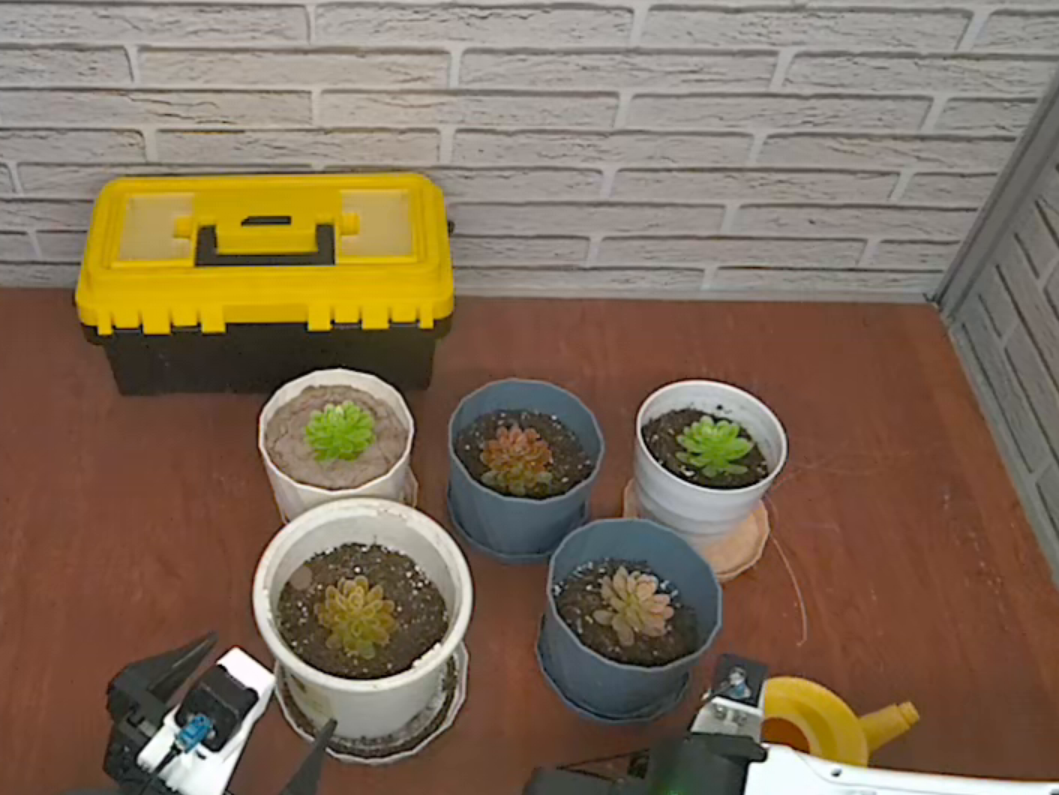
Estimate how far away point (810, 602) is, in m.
0.99
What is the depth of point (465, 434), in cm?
99.8
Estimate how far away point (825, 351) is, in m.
1.19
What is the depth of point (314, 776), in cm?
63.3
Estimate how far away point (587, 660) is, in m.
0.82
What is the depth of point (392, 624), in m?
0.86
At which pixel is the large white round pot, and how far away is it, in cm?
(363, 603), 85.5 cm
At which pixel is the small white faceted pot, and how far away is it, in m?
(324, 435), 0.949 m
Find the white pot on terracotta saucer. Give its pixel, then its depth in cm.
(708, 452), 97.1 cm
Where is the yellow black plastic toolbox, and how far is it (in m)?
(230, 297), 1.018 m
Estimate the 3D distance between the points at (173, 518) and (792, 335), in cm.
71.4
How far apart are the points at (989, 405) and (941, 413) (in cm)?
11.3
